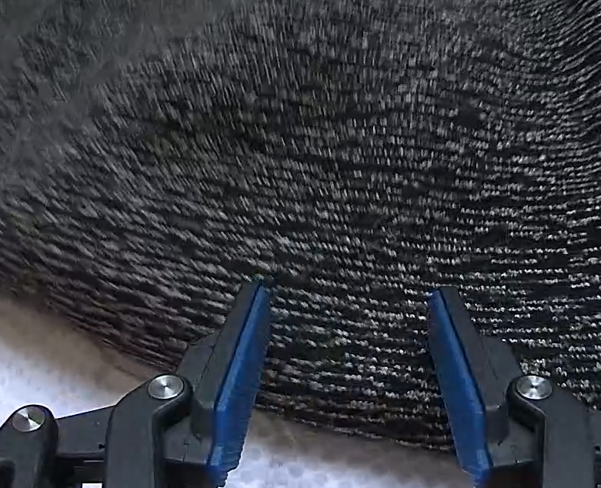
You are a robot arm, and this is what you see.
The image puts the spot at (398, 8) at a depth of 189 mm.
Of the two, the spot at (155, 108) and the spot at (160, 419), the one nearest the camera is the spot at (160, 419).
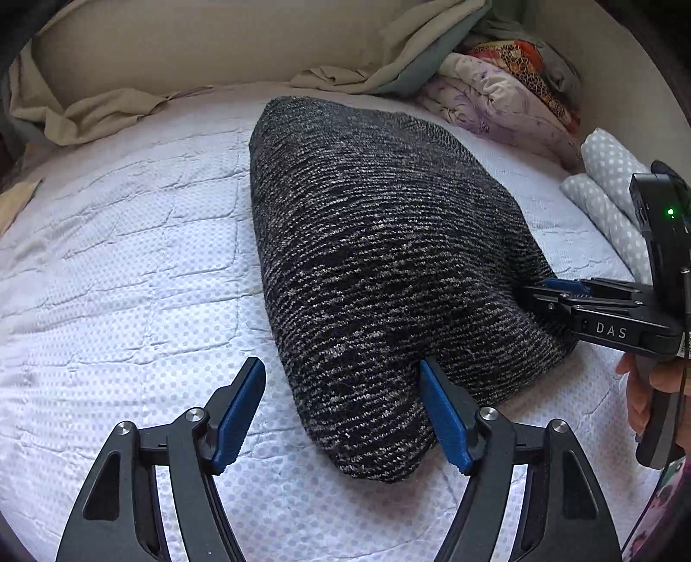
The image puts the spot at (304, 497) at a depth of 108 mm.
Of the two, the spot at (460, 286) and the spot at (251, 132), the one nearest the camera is the spot at (460, 286).
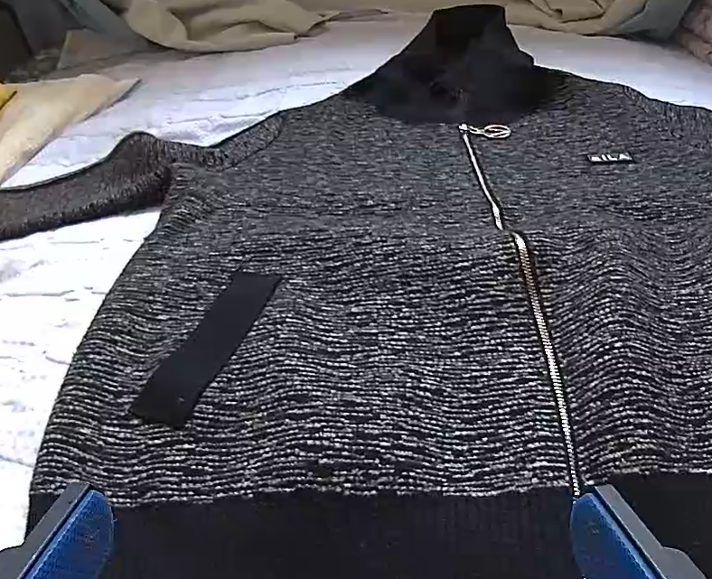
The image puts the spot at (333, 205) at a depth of 432 mm.
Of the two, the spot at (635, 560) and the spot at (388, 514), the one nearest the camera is the spot at (635, 560).
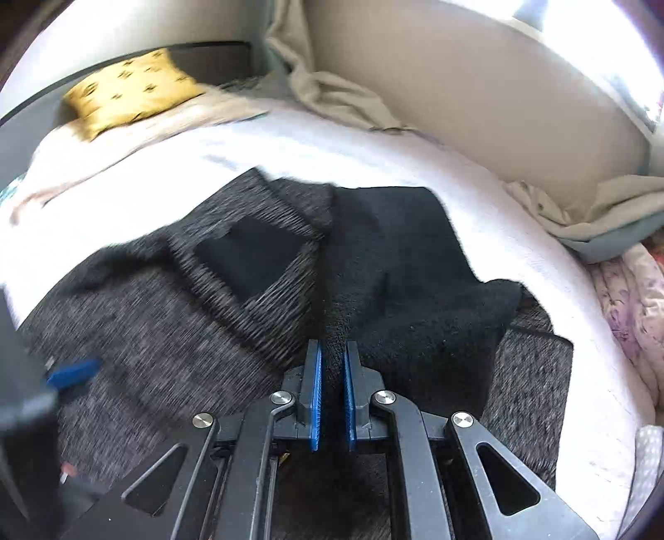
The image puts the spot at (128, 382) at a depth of 114 mm.
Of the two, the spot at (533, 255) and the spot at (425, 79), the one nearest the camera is the spot at (533, 255).
